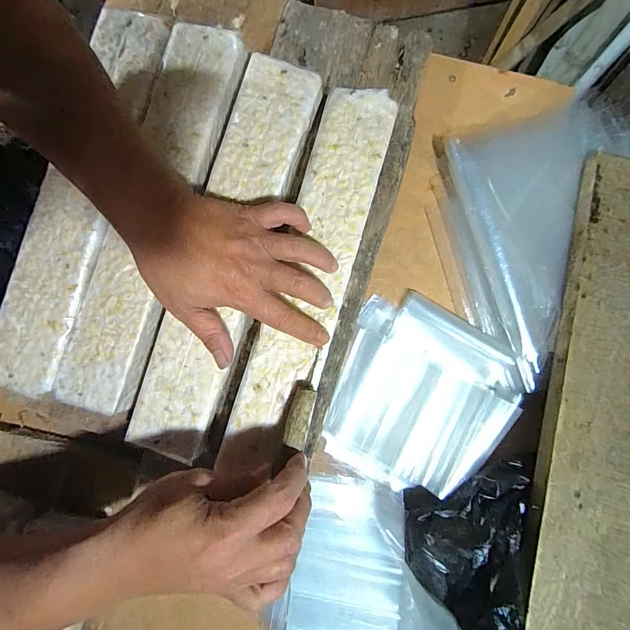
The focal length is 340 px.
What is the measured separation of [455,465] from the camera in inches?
12.95

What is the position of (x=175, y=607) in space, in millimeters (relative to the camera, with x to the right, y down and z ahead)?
(-149, 312, 365)

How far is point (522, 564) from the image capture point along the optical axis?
0.954ft

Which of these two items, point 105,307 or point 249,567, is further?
point 105,307

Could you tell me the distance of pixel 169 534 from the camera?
0.216 meters

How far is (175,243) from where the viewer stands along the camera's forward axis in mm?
240

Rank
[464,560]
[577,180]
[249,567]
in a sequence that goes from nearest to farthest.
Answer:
[249,567]
[464,560]
[577,180]

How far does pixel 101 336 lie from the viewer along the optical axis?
0.314 m

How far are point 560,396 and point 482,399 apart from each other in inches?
2.52

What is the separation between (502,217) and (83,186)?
35.2 centimetres

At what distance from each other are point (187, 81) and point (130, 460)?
37.3 centimetres

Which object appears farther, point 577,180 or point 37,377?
point 577,180

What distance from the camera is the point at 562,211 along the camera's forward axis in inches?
13.66

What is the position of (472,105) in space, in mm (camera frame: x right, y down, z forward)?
(167, -223, 363)

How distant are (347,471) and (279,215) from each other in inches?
10.56

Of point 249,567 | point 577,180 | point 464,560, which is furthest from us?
point 577,180

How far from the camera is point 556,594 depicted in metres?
0.277

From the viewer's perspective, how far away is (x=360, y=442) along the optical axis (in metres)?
0.353

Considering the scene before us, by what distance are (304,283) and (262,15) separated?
0.997ft

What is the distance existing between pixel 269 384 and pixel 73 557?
17.0 cm

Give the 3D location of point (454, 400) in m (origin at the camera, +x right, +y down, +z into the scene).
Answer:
(0.141, 0.086, 0.347)

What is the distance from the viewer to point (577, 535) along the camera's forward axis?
285 mm

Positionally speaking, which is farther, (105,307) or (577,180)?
(577,180)
